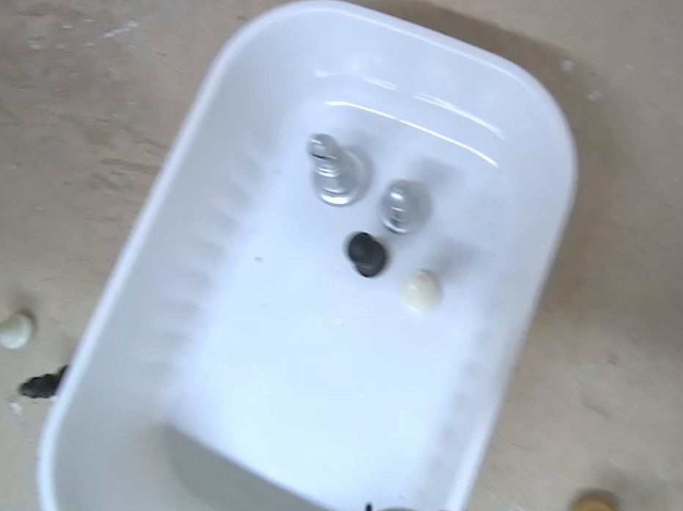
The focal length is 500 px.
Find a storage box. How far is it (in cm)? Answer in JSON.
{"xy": [133, 310], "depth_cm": 21.7}
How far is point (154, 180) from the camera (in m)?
0.28
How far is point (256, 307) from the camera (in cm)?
26.5
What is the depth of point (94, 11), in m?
0.31
